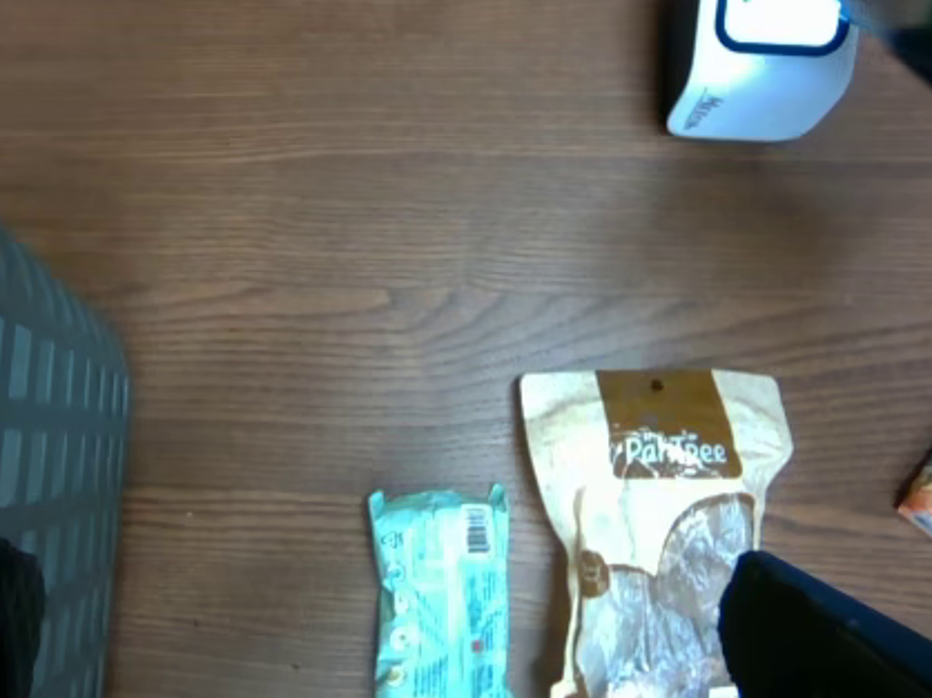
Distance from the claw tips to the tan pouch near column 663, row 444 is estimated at 34 cm.
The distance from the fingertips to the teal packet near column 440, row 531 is 31 cm.
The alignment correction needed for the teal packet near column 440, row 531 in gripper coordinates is 4 cm right and 20 cm down.
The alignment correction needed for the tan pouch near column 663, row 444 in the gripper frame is 16 cm right and 16 cm down.
